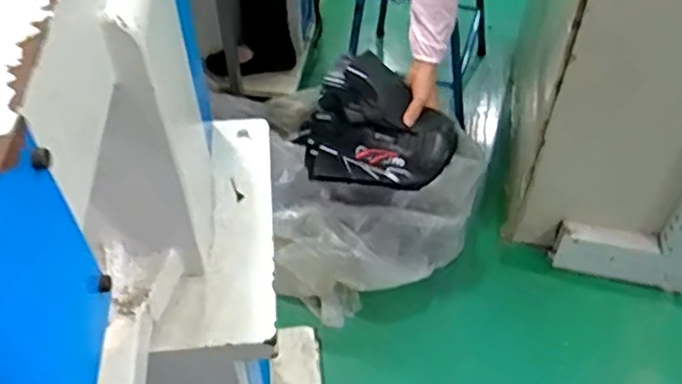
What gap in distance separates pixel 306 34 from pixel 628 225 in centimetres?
91.3

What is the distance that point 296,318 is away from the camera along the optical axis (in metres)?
1.243

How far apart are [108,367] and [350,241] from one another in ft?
2.454

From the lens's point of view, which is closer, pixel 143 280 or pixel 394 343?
pixel 143 280

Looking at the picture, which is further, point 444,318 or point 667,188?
point 444,318

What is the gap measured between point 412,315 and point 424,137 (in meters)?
0.389

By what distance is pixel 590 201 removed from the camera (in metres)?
1.237

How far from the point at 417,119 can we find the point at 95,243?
0.714m

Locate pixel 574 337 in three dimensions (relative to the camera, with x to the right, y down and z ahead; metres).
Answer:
(0.460, 0.286, 1.262)

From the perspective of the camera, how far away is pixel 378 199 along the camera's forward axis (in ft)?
4.256

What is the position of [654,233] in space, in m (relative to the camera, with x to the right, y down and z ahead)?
(0.598, 0.079, 1.223)

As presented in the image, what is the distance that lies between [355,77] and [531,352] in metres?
0.634

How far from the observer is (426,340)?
127.4 centimetres

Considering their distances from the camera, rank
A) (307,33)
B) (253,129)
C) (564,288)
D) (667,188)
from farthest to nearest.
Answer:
(307,33) → (564,288) → (667,188) → (253,129)

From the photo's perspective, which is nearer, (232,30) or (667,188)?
(667,188)

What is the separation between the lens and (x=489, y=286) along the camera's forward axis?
131.7cm

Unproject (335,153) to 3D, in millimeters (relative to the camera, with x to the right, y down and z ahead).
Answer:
(-11, -70, 1167)

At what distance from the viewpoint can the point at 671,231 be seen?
117.6 cm

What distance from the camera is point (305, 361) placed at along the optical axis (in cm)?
112.6

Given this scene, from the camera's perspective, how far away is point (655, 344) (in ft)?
4.007

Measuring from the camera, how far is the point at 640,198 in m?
1.203

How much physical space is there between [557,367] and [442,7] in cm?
71.3

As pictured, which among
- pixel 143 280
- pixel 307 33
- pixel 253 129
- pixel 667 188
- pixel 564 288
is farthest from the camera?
pixel 307 33
